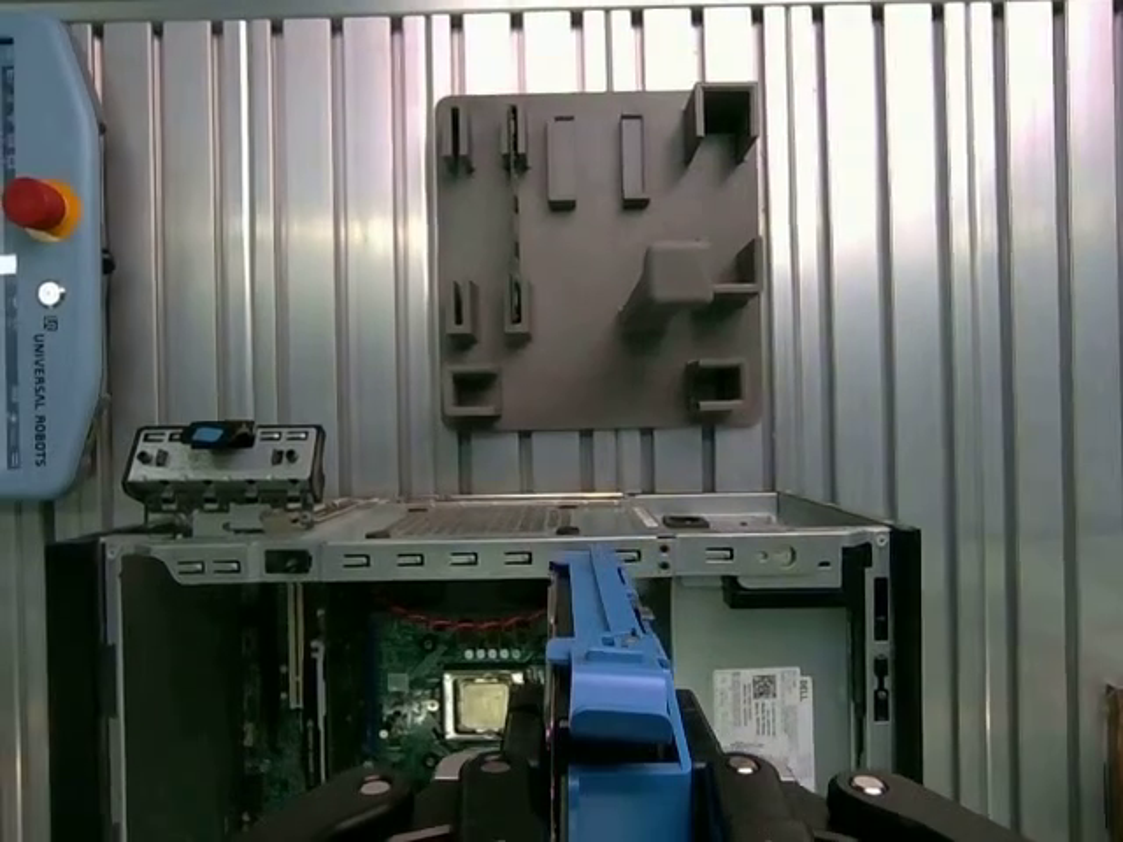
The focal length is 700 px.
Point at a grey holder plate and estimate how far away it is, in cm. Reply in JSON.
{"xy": [602, 253], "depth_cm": 44.3}
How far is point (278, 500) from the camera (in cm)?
32.8
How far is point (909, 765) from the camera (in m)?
0.282
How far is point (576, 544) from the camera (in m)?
0.281
